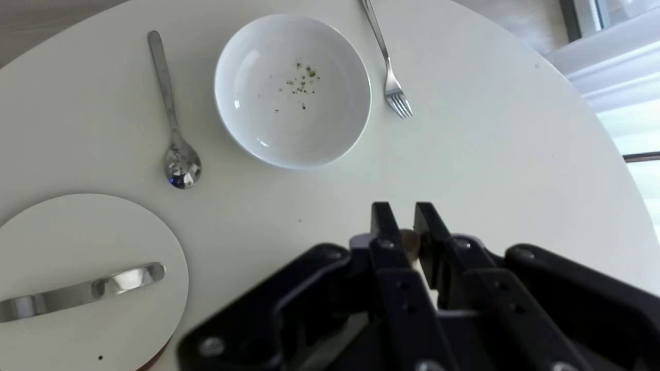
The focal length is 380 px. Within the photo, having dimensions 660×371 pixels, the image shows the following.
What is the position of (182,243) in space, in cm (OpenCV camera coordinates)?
(-17.5, 6.7, 44.0)

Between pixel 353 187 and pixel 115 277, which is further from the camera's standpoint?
pixel 353 187

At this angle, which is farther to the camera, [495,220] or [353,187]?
[495,220]

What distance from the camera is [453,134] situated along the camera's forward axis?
1.781ft

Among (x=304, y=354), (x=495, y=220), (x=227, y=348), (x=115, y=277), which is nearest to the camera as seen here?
(x=227, y=348)

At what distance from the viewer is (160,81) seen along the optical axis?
0.433 meters

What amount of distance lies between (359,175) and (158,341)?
12.02 inches

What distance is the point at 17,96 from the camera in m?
0.398

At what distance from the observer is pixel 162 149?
1.428ft

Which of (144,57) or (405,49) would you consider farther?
(405,49)

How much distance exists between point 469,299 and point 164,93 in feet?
1.397

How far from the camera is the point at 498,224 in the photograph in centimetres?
56.3

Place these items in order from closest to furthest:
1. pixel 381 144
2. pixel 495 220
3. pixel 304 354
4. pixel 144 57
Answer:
1. pixel 304 354
2. pixel 144 57
3. pixel 381 144
4. pixel 495 220

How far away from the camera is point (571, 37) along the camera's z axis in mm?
1628

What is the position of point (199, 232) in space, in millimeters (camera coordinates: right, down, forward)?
(-157, 54, 445)

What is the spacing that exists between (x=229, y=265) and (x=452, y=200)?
31.7 centimetres

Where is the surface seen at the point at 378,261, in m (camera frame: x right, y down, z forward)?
(0.014, 0.023, 0.117)

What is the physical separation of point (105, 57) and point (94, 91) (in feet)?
0.133

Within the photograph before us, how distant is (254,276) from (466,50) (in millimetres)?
434

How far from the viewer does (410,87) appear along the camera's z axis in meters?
0.526

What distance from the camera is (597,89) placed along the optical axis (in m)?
1.335

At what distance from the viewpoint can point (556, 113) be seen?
596mm

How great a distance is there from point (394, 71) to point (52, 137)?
0.414 metres
